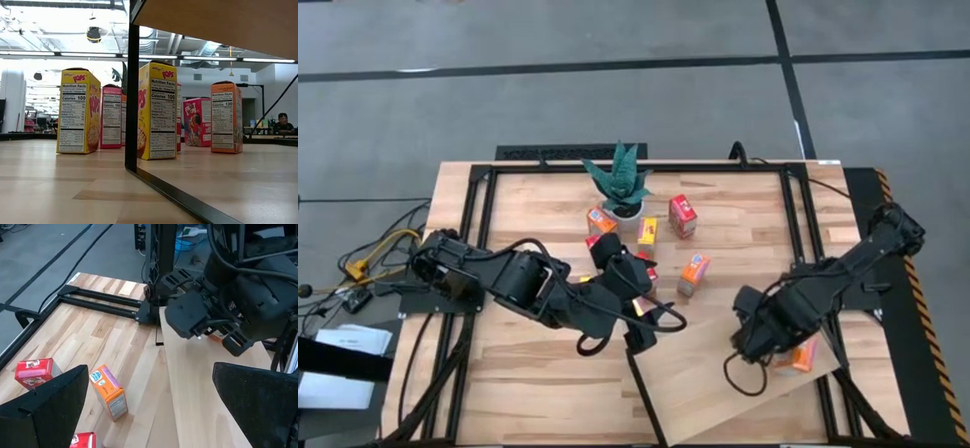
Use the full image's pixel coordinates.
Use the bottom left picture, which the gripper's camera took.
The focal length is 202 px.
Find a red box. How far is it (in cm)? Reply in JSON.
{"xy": [33, 372], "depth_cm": 41.2}
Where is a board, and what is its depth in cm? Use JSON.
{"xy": [198, 386], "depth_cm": 35.0}
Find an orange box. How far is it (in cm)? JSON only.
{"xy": [110, 392], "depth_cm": 37.7}
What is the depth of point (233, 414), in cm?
9.2
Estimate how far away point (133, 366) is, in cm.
55.0
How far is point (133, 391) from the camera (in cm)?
50.7
